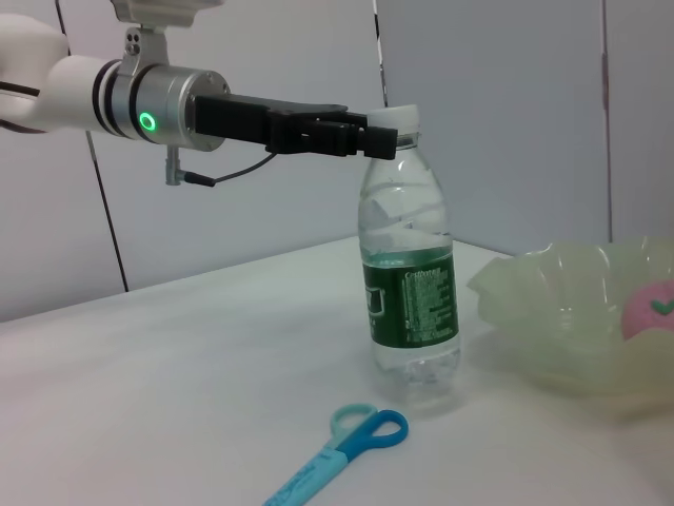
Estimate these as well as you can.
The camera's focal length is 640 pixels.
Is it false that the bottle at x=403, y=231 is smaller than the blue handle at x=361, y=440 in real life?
Yes.
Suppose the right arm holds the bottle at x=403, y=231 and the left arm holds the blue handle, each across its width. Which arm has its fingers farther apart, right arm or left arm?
Right arm.
